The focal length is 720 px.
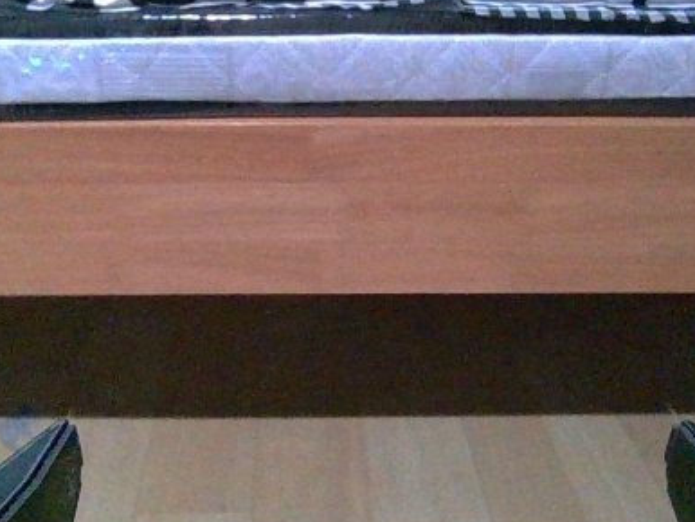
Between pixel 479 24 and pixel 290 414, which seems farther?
pixel 290 414

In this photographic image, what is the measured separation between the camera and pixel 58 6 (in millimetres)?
647

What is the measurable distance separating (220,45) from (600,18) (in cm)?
33.9

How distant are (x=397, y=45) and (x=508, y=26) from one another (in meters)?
0.11

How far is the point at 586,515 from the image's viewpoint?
79.8 centimetres

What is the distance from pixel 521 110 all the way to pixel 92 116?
1.267 feet

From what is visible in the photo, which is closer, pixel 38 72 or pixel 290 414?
pixel 38 72

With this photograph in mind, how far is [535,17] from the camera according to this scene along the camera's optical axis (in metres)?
0.66

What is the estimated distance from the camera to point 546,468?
865mm

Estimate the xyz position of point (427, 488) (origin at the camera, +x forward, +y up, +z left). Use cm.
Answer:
(83.2, -26.6, -9.3)

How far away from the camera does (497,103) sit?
0.66 meters

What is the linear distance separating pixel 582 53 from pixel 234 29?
1.002 ft

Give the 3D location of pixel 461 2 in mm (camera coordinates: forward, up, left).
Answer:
(680, 240, -106)

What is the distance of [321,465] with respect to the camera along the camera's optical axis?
85.8cm

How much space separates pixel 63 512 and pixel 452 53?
605mm

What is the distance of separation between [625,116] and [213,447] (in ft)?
1.95

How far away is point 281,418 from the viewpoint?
0.93 meters

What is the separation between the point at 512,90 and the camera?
25.80 inches

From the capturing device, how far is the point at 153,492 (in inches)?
31.77

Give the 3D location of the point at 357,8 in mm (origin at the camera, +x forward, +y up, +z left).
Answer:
(666, 232, -8)
